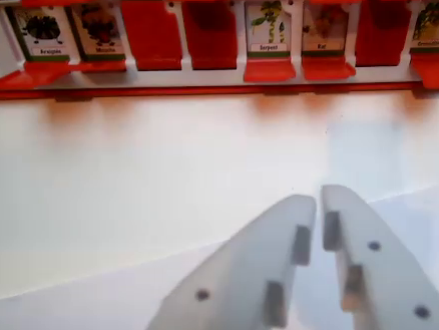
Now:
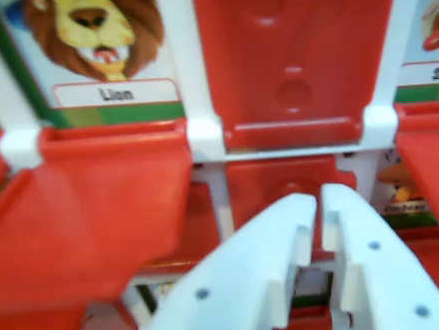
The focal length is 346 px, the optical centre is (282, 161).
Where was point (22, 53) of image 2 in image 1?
out of view
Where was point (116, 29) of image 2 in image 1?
out of view
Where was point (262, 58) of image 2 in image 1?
out of view
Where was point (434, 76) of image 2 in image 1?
out of view
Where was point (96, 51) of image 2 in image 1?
out of view
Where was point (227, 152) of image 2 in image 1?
out of view
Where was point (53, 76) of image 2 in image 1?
out of view
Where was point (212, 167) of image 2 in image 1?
out of view
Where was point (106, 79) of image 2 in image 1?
out of view
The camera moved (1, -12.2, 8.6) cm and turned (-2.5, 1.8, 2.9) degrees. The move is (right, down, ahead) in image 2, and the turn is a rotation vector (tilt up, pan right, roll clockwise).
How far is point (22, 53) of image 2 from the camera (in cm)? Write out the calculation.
Same point in image 1: out of view, so can't triangulate
Depth by eye ~ 5.6 cm
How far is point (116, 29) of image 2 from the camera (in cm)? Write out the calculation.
Same point in image 1: out of view, so can't triangulate
Depth by eye ~ 5.5 cm
